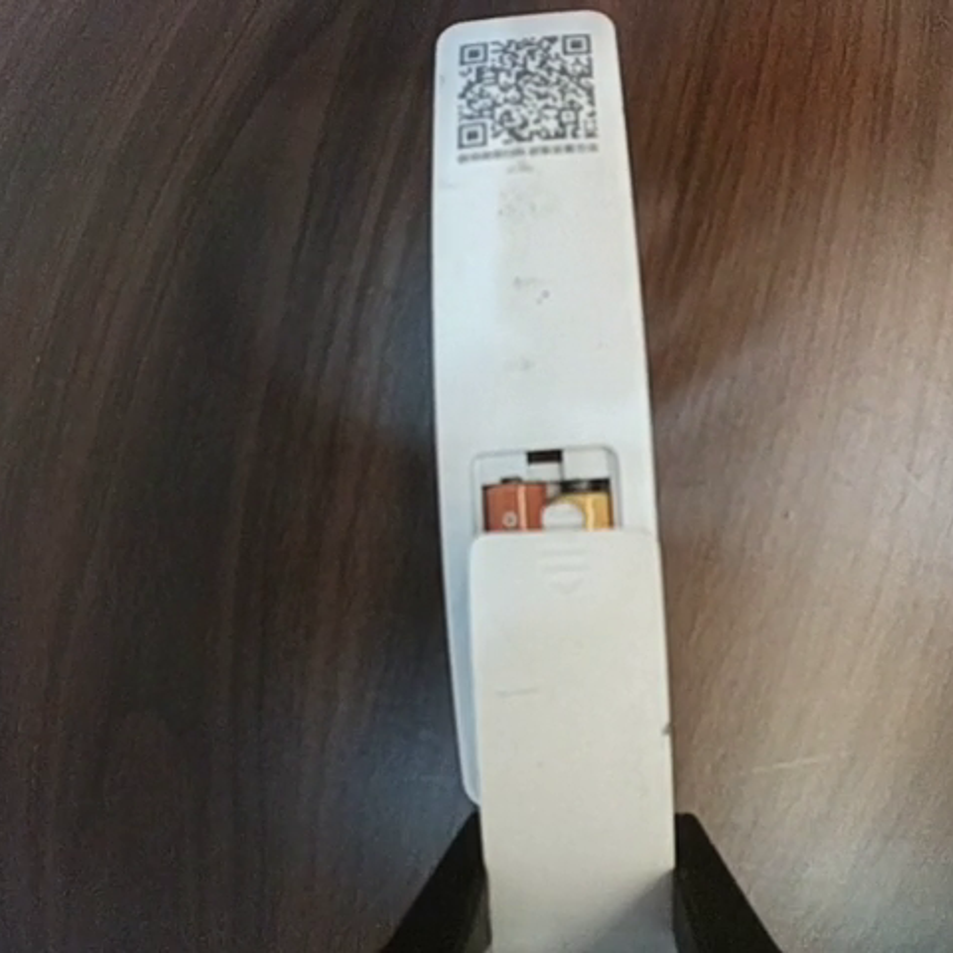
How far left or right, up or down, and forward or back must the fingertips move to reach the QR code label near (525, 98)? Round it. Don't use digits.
Left zero inches, then up four inches, then forward three inches.
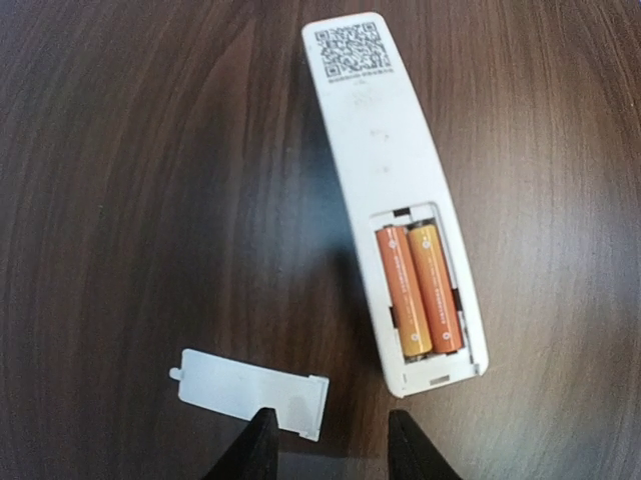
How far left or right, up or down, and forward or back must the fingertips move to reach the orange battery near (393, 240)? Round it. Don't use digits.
Right one inch, then up two inches, then forward one inch.
